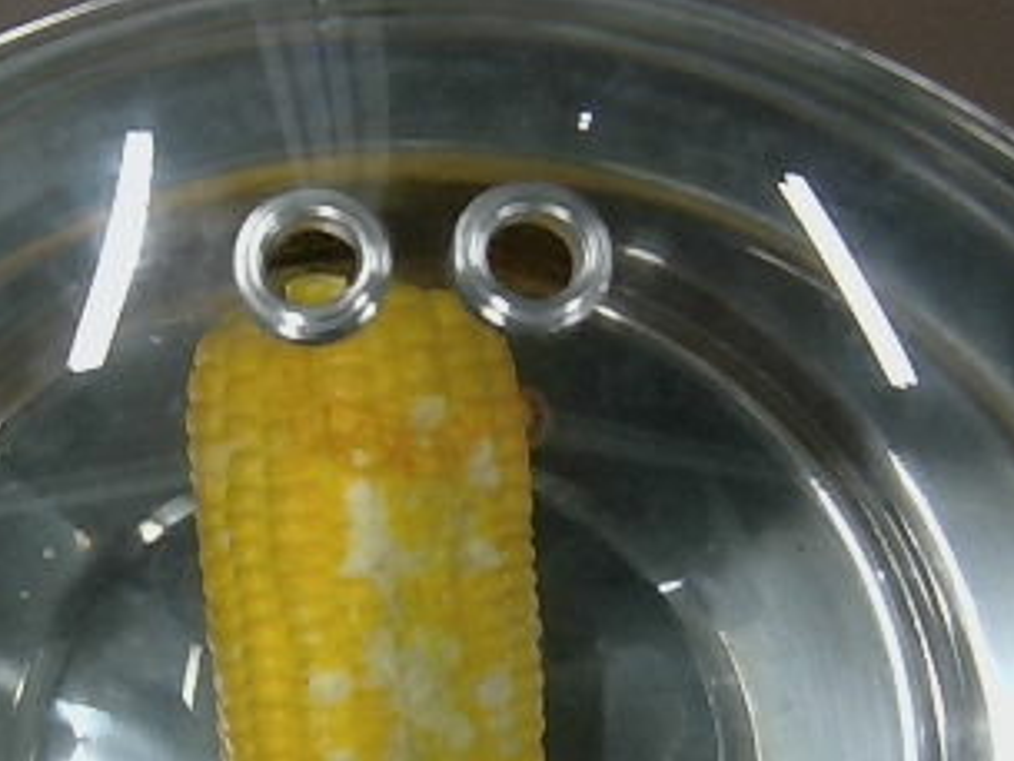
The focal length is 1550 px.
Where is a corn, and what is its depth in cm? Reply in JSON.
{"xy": [357, 463], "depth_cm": 21.8}
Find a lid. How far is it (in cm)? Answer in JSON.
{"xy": [955, 603], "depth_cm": 24.3}
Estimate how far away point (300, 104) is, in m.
0.19
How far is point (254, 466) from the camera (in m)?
0.22
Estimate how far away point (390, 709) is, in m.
0.22
